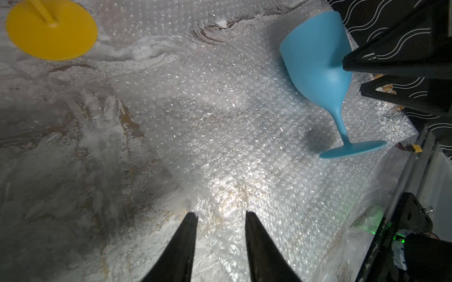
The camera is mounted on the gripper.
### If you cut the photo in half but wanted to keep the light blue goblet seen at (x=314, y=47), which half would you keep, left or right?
right

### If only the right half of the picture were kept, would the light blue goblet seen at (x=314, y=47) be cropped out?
no

